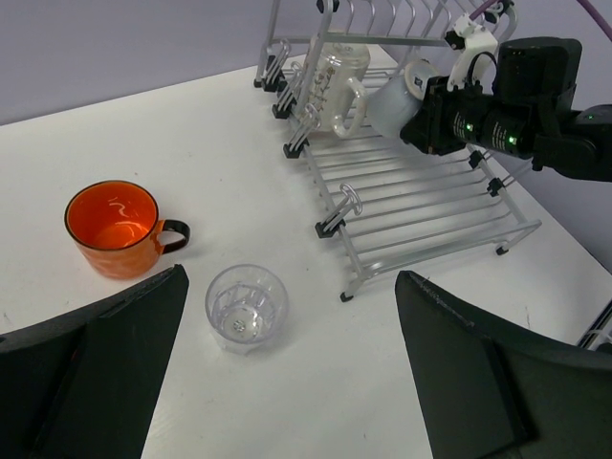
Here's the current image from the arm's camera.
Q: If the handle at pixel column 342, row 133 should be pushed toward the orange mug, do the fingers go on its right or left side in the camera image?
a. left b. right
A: b
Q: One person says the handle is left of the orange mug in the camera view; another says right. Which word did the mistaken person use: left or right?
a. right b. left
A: b
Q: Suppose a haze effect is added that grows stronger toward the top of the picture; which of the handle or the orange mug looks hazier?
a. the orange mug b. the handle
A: b
